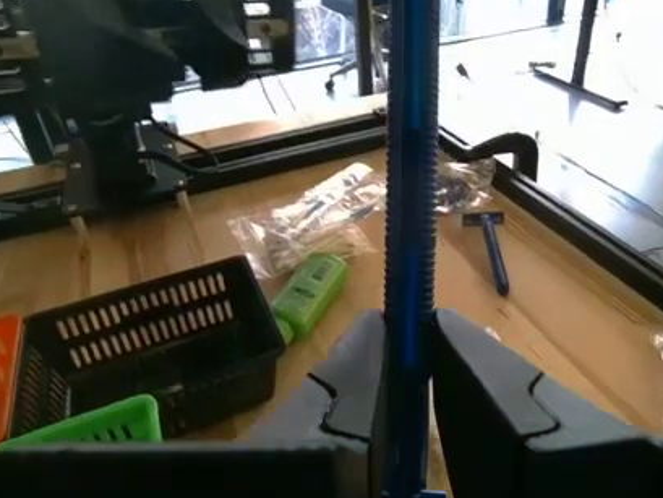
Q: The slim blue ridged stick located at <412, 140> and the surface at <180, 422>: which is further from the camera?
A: The surface at <180, 422>
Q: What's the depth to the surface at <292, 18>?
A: 0.316 m
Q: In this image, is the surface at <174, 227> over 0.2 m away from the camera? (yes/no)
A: Yes
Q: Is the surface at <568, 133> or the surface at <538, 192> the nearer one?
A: The surface at <538, 192>
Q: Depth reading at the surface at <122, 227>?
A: 0.549 m
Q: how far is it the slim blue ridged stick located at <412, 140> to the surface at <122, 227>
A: 0.507 m
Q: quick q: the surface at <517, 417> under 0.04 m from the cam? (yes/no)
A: No
